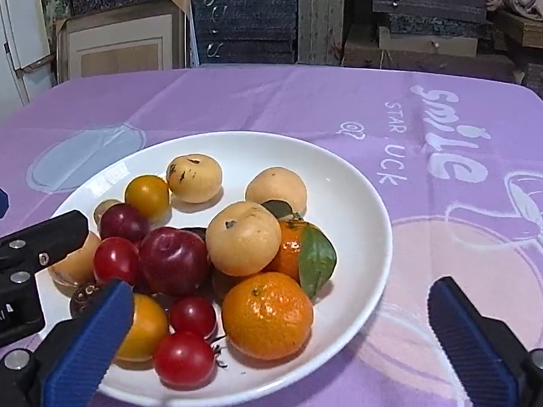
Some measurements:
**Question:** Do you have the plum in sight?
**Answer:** Yes.

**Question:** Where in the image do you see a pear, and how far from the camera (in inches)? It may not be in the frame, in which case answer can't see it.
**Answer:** x=244, y=246, 7 inches

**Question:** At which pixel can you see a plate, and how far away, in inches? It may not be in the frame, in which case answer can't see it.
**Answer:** x=359, y=205, 10 inches

